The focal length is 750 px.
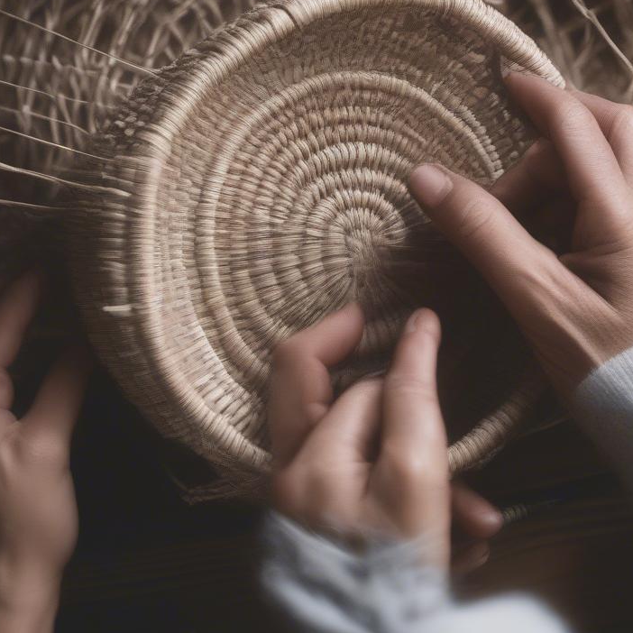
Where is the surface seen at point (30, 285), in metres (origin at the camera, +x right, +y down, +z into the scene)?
(-0.19, -0.02, 0.50)

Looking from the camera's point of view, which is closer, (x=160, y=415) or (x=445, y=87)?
(x=160, y=415)

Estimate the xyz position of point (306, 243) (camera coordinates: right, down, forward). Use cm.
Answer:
(-1, -5, 47)

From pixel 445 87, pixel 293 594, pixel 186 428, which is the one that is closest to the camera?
pixel 293 594

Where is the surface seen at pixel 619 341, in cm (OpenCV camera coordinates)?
(17, 1, 43)

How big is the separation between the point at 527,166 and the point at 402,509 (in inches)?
9.5

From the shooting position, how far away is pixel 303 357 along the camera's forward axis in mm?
418

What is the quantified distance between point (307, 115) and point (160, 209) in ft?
0.41

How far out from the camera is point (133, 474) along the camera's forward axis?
59 cm

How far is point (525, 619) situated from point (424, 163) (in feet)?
0.93

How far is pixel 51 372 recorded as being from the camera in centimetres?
50

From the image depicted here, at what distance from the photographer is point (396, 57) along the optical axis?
482 millimetres

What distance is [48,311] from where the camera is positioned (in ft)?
1.75

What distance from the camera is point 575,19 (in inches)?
25.1

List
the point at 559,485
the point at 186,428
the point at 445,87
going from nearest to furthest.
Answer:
the point at 186,428 < the point at 445,87 < the point at 559,485

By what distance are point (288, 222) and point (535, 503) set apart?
1.06 feet

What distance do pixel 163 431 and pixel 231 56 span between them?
21 centimetres

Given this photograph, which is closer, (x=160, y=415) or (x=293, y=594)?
(x=293, y=594)

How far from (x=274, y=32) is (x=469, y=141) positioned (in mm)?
170

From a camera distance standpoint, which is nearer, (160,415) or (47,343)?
(160,415)

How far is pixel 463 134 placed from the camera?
50 cm

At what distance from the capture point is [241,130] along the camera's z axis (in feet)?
1.46

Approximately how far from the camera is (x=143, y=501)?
593 millimetres
